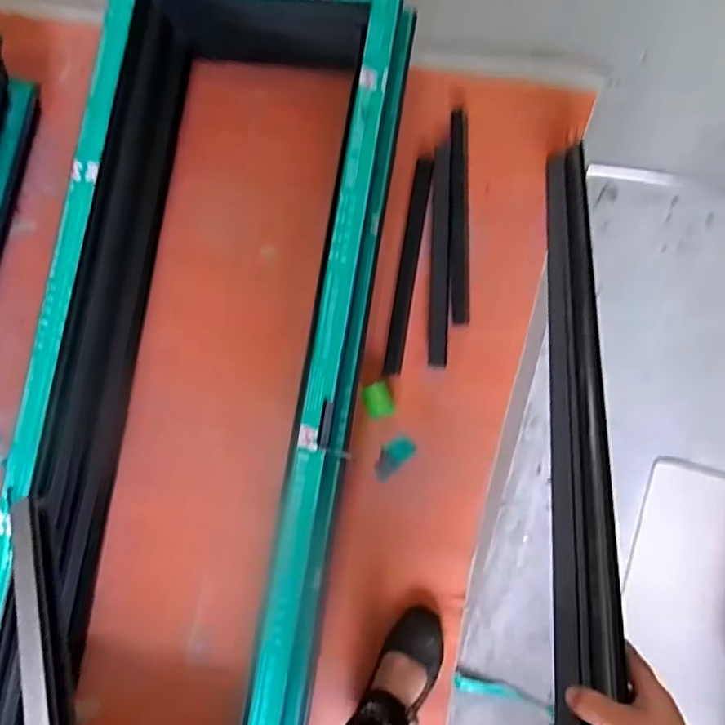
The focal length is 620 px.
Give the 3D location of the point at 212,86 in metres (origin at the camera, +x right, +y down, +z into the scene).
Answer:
(-0.282, -0.520, 1.171)

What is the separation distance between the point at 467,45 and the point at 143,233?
0.664m

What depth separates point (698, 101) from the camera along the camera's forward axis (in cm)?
128.8

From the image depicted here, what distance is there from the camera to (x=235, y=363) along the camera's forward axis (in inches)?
44.79

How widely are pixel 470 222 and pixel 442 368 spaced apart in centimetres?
26.3

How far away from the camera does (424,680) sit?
993 millimetres

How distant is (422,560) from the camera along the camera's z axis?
104.0cm

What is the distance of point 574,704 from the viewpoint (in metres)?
0.502

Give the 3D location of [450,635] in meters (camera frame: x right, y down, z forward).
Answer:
(0.144, 0.449, 1.023)

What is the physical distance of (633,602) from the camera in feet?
3.628

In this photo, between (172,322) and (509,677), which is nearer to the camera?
(509,677)

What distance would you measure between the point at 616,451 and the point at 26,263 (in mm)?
1140

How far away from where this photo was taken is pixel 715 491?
1.023 metres

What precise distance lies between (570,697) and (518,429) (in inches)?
22.96

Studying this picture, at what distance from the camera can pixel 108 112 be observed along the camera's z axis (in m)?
0.996

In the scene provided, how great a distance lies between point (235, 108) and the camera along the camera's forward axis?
1.165m

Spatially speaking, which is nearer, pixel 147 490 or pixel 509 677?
pixel 509 677

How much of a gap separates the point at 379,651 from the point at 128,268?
0.769 m

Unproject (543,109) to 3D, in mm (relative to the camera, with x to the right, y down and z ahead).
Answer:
(319, -446, 1099)

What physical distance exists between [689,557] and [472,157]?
2.573 feet
